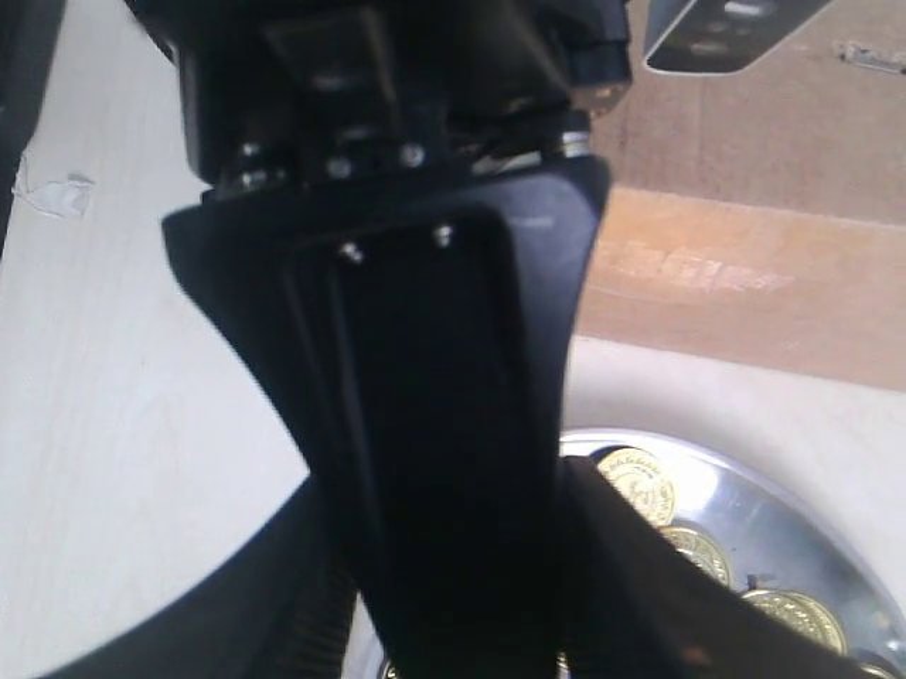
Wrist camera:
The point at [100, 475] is 0.000 metres above the table.
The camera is 0.275 metres above the table.
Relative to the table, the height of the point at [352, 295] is 0.211 metres.
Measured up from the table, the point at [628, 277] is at 0.058 metres.
